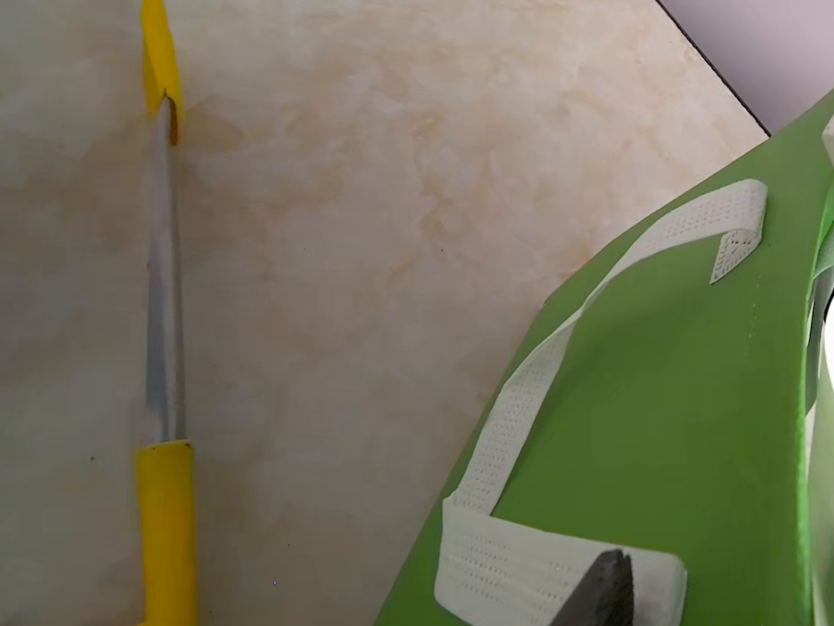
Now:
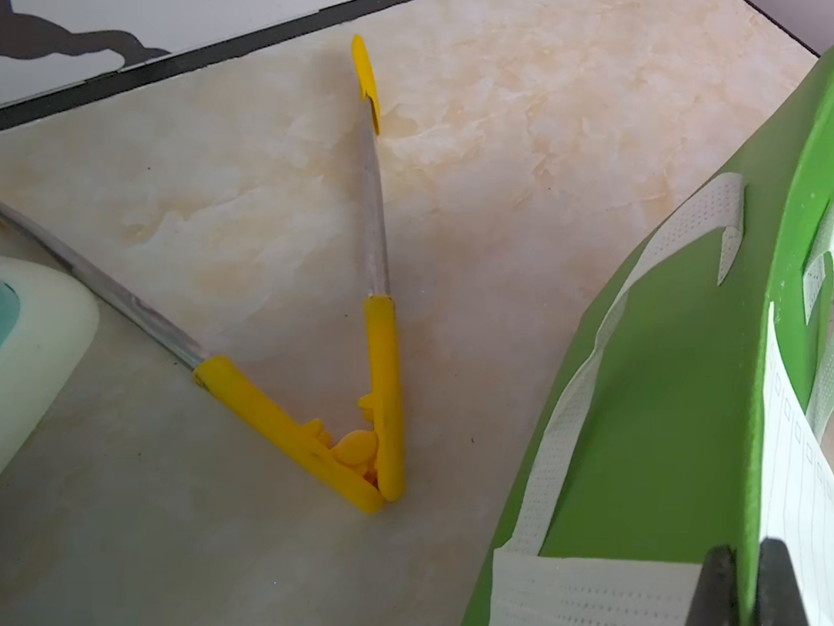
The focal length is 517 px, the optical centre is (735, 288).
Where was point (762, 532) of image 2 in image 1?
moved
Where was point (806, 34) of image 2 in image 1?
[738, 81]
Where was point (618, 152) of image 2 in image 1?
[532, 204]
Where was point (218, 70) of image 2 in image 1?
out of view
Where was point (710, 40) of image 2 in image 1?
[642, 71]
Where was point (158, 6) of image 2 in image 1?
out of view
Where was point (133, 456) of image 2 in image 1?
out of view
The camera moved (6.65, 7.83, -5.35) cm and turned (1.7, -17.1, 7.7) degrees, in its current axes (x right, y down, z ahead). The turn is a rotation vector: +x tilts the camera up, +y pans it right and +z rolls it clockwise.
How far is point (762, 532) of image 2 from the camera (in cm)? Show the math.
Match in image 1: it moved, so can't triangulate
Estimated depth ≈ 9.0 cm
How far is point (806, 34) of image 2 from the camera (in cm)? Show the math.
Match in image 1: (738, 81)
Lens distortion: small, but non-square pixels can throw off triangulation
Estimated depth ≈ 73.2 cm
